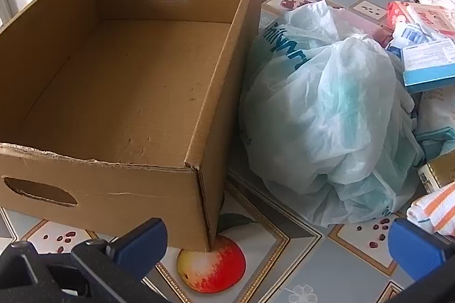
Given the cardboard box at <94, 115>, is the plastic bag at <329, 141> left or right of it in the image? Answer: right
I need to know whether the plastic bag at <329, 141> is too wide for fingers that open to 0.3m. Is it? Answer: no
